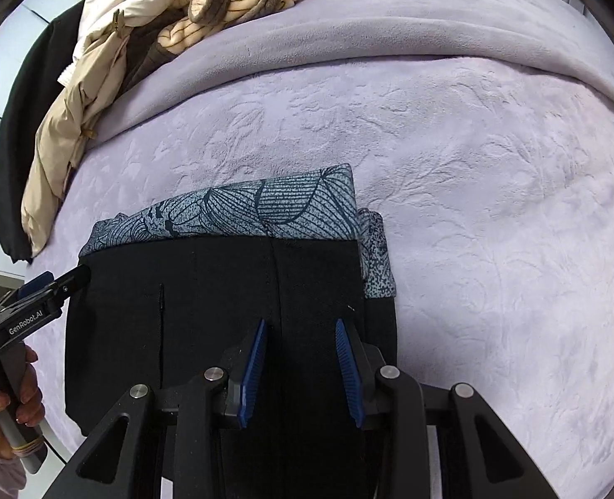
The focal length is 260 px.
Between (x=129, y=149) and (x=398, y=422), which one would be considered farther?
(x=129, y=149)

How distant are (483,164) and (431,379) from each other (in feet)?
0.532

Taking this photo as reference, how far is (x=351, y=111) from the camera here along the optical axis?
0.184m

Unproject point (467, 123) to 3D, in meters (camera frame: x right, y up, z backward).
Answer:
(0.132, 0.105, -0.160)

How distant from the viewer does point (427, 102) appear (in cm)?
17.0

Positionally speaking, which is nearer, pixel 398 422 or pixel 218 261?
pixel 398 422

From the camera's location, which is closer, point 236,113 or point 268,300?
point 268,300

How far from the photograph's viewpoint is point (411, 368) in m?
0.146

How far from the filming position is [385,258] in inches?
6.27

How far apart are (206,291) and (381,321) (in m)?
0.106

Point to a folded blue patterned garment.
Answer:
[264, 210]

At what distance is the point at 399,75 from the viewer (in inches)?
7.05

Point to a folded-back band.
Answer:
[389, 32]

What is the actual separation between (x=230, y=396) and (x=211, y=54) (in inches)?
13.50

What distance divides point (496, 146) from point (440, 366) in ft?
0.569

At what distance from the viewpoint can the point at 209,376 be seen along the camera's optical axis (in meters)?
0.074

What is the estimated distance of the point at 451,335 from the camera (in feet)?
0.472

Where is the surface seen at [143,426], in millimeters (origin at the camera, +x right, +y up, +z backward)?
(-47, -51, -49)

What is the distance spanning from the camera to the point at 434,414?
6.3 centimetres
